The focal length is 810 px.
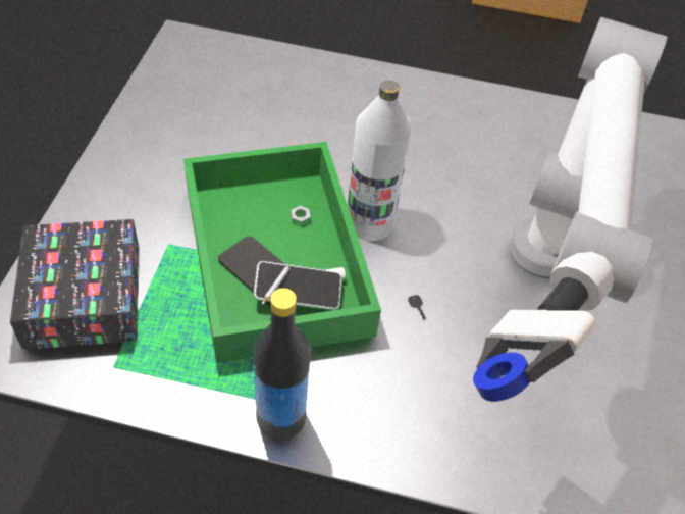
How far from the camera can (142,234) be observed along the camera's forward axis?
140.5 centimetres

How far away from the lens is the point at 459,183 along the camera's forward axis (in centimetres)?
153.5

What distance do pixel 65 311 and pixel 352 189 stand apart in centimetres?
50.2

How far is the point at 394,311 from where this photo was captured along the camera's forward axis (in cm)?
133.9

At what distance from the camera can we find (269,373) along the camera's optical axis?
3.414ft

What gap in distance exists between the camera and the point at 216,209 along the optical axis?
144.7cm

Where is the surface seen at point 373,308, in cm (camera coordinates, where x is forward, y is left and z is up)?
(124.8, -4.8, -7.9)

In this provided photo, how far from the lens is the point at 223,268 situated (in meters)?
1.365

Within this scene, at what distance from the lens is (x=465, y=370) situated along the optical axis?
1.278m

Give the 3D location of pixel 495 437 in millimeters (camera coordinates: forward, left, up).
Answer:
(1210, -228, -268)

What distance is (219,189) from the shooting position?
1.479m

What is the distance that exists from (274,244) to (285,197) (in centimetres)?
11.3

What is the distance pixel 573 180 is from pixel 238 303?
0.570 meters

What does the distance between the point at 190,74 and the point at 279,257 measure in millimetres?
524

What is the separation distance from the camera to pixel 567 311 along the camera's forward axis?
974 millimetres

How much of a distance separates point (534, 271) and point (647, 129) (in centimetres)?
49.0

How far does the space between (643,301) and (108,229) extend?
90.6cm

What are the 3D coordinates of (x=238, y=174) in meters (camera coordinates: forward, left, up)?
(1.466, 0.191, 0.150)

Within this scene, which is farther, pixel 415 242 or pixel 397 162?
pixel 415 242
